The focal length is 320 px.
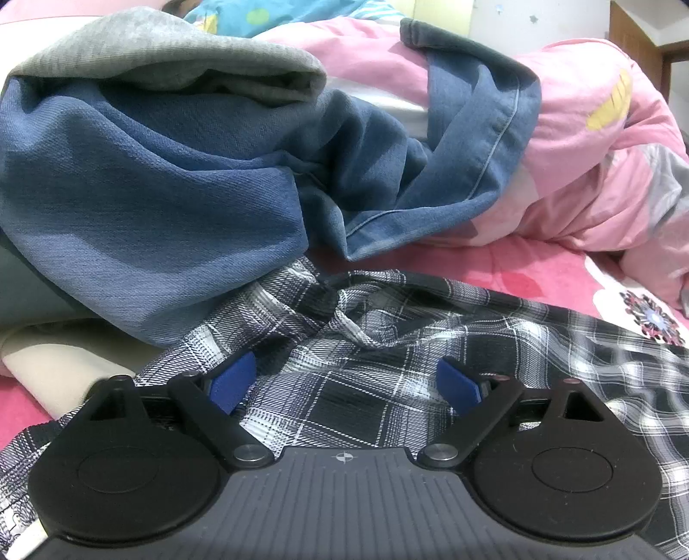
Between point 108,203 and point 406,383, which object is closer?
point 108,203

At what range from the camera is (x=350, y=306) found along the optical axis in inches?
6.73

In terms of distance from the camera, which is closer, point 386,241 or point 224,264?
point 224,264

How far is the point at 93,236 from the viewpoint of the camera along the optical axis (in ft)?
0.321

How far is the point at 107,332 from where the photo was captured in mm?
113

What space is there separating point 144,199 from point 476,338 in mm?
173

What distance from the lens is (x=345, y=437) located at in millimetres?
113

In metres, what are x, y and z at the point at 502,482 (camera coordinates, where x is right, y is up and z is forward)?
(0.030, -0.039, 0.049)

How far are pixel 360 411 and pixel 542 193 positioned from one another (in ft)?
0.896

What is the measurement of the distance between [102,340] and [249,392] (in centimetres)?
7.1

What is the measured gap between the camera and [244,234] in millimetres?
134

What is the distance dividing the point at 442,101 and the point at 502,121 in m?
0.055

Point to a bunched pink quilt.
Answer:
(581, 150)

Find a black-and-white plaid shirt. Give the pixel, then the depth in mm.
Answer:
(387, 344), 164 mm

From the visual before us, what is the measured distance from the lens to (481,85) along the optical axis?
20.8 centimetres

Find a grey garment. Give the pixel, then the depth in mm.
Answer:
(172, 56), 89 mm

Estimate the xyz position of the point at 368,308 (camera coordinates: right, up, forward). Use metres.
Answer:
(0.013, -0.014, 0.182)

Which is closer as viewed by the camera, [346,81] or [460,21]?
[346,81]

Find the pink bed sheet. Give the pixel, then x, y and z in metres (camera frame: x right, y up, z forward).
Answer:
(516, 267), at (0.181, 0.017, 0.310)

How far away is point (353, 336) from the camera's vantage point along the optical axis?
6.23 inches

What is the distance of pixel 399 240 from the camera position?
0.667 ft
